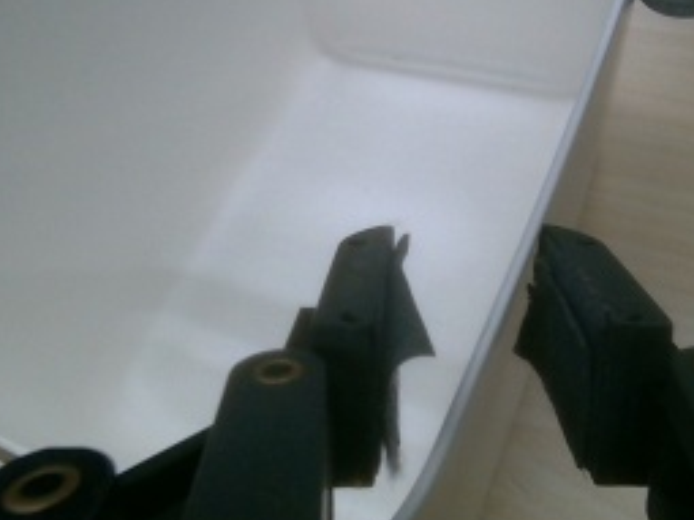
Question: Quick sanity check: the spot at pixel (x=194, y=298) more than 10 cm out from the camera?
Answer: yes

Question: Find the depth of the spot at pixel (x=542, y=17).
Answer: 26.0 cm or so.

Question: Report the depth value at the spot at pixel (x=621, y=328).
Answer: Approximately 7.0 cm.

Question: what is distance between the spot at pixel (x=621, y=328) and the spot at pixel (x=194, y=298)
Answer: Estimated: 23.6 cm.

